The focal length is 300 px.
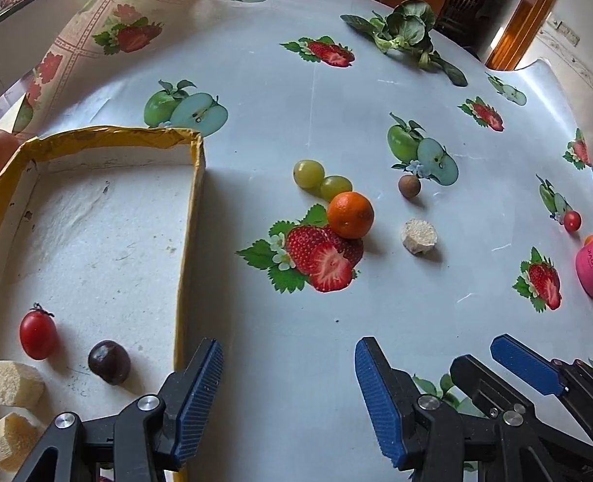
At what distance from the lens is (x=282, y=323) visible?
196 millimetres

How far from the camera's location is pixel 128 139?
8.51 inches

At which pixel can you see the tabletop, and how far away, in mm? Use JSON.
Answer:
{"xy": [303, 107], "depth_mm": 289}

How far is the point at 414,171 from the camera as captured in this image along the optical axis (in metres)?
0.287

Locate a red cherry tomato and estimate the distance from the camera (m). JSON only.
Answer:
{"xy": [38, 335], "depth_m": 0.135}

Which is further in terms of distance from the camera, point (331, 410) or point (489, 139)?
point (489, 139)

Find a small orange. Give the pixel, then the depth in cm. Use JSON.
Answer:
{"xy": [350, 215], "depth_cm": 21.3}

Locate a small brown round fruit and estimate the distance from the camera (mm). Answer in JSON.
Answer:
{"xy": [408, 187], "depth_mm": 258}

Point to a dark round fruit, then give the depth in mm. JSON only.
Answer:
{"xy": [109, 361], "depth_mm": 142}

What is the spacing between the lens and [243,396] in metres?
0.168

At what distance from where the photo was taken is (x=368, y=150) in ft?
0.937

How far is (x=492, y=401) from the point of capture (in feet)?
0.332

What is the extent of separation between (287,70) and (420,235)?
227 millimetres

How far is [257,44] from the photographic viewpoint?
309 millimetres

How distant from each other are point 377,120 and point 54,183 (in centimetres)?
33.3

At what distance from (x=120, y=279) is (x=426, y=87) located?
1.391ft

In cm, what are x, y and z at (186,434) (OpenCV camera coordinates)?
(-3.0, 5.3, 6.7)

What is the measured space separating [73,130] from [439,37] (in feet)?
1.897

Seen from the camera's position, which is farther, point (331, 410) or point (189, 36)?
point (189, 36)

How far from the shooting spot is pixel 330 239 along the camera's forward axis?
9.26 inches

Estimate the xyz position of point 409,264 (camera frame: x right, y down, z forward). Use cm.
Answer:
(9.3, 1.8, 23.5)

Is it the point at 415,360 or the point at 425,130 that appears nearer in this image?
the point at 415,360
